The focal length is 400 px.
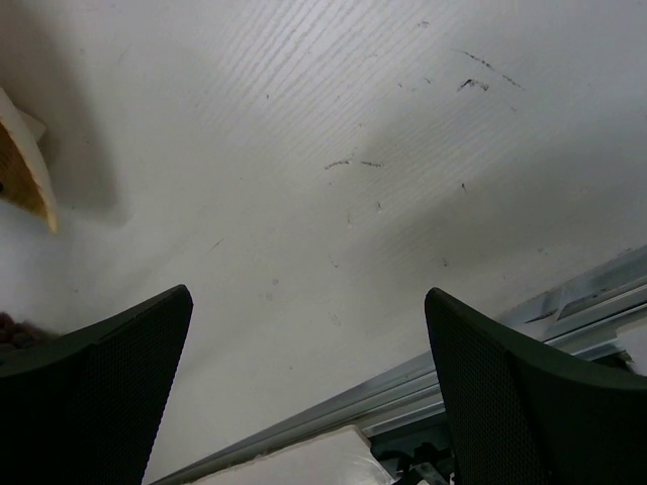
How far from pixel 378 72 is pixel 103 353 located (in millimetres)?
189

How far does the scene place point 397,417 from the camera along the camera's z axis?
1.041ft

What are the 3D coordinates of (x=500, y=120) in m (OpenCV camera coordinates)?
(0.092, -0.067, 0.205)

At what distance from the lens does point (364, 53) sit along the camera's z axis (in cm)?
21.1

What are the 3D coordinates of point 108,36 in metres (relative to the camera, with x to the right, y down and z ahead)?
(-0.138, -0.136, 0.251)

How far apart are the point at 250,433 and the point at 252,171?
26.0 centimetres

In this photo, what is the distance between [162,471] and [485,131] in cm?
49.4

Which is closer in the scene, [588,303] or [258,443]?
[588,303]

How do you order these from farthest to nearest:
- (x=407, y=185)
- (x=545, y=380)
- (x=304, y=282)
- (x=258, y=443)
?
(x=258, y=443) > (x=304, y=282) > (x=407, y=185) > (x=545, y=380)

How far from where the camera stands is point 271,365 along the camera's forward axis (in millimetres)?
331

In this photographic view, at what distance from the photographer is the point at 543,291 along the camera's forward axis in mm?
237

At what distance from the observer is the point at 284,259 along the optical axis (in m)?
0.282

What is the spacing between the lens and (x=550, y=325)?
0.258 meters

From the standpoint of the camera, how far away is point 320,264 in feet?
0.903

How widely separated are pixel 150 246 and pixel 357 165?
184 millimetres

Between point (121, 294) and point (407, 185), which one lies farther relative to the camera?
point (121, 294)

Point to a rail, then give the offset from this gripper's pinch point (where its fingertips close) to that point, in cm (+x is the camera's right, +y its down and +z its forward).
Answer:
[400, 386], offset (6.6, 9.1, 15.8)

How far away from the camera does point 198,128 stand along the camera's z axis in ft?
0.852
